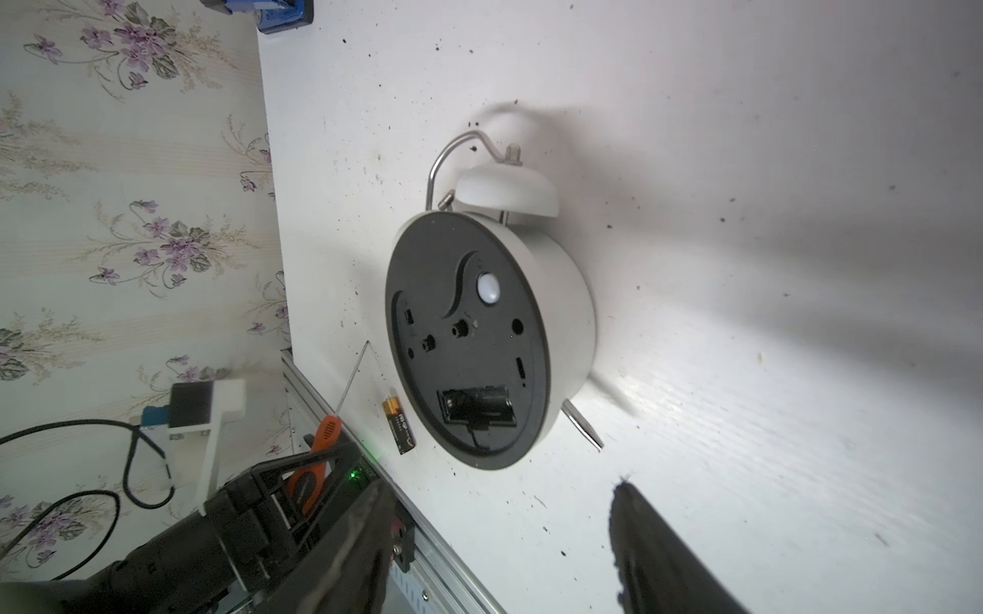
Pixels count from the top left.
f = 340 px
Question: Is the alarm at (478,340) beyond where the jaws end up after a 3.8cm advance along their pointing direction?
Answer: yes

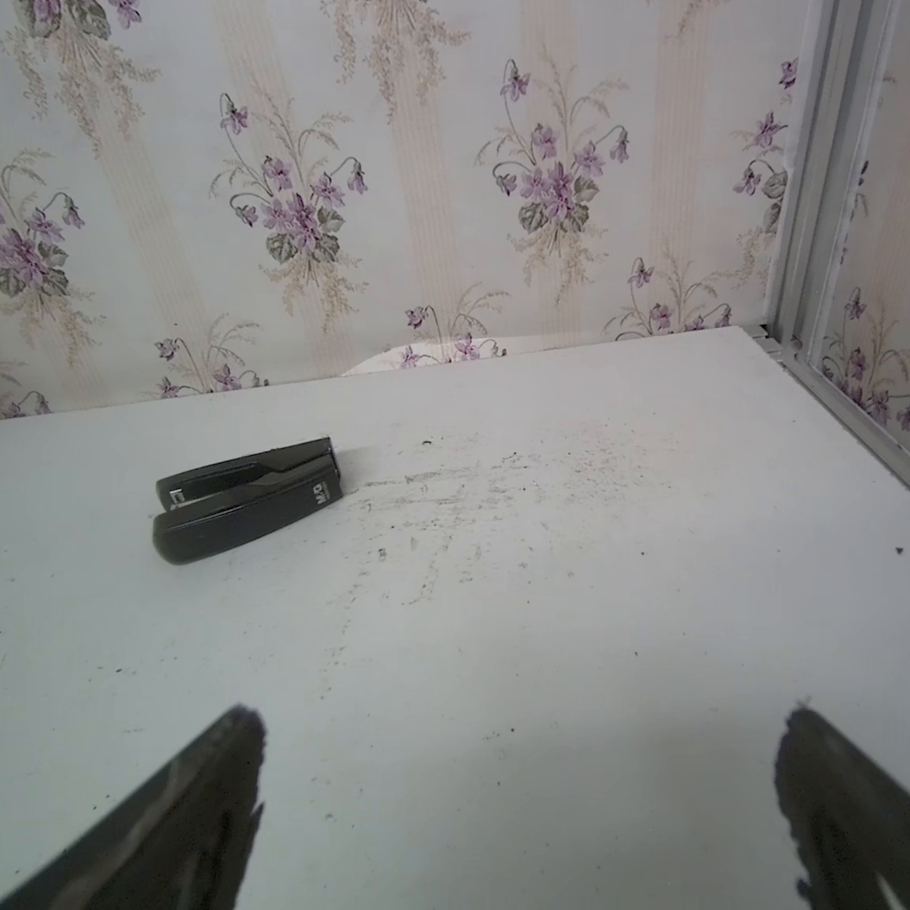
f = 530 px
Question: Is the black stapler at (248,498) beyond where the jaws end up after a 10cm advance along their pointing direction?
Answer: yes

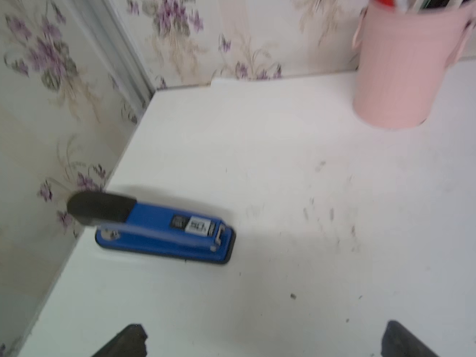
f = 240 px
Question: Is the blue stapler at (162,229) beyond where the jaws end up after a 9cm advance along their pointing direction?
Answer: yes

